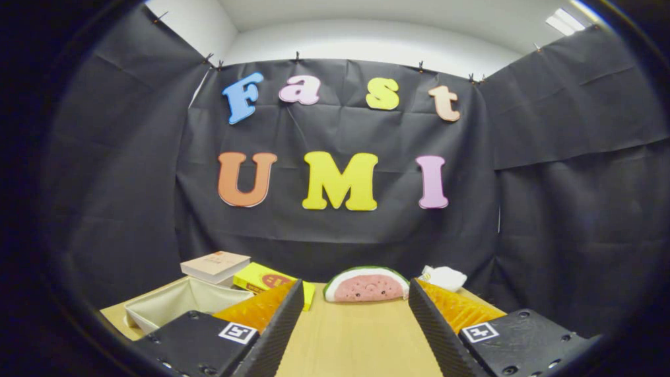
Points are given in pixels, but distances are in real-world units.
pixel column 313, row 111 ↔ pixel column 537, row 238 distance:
141.0 centimetres
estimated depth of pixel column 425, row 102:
111.0 centimetres
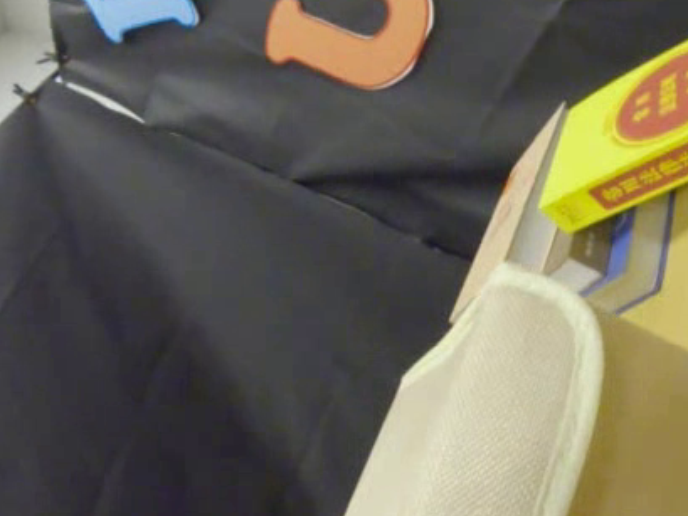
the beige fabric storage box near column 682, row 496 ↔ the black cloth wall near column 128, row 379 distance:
114.5 centimetres
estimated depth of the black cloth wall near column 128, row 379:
110.5 centimetres
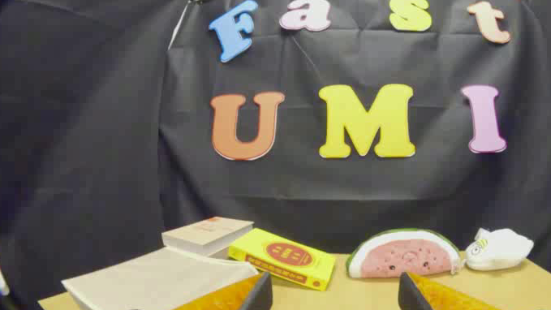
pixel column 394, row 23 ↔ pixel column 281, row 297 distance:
124.6 centimetres
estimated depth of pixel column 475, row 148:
77.1 centimetres
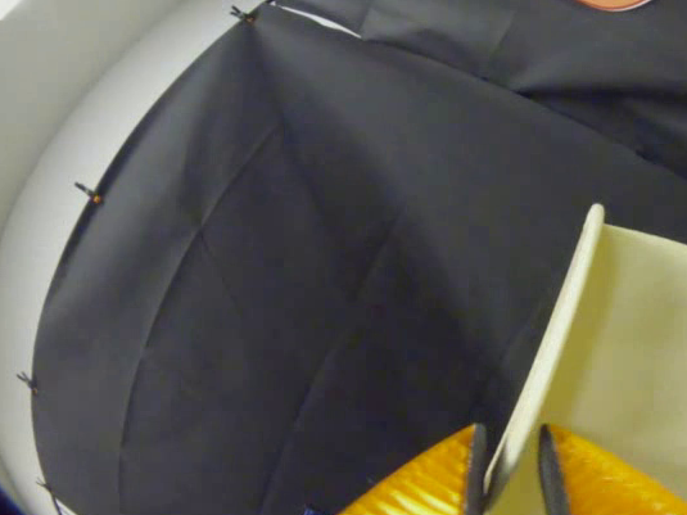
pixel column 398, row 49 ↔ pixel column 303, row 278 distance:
74.2 centimetres
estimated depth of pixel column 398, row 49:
102.6 centimetres
